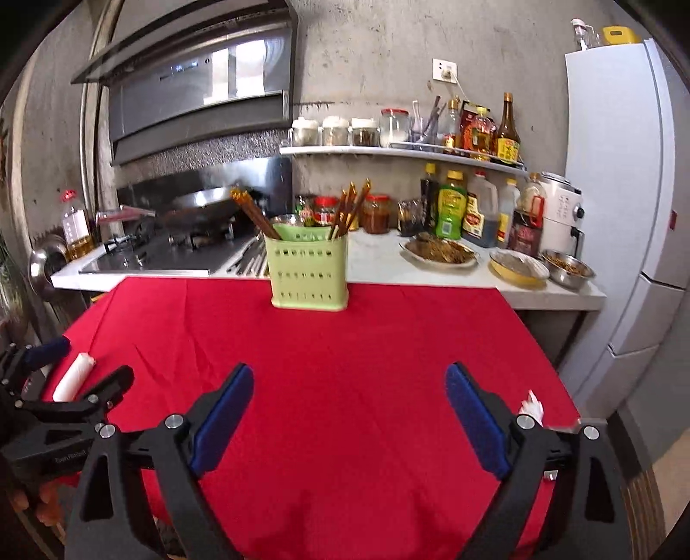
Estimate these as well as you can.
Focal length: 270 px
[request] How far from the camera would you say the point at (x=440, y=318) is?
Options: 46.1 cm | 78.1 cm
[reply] 46.1 cm
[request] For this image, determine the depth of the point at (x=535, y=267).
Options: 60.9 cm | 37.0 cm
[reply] 60.9 cm
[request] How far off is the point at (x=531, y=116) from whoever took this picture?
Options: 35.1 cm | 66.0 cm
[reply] 66.0 cm
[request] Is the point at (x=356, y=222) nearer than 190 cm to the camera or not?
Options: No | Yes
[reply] Yes
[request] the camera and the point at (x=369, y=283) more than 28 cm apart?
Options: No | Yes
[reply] Yes
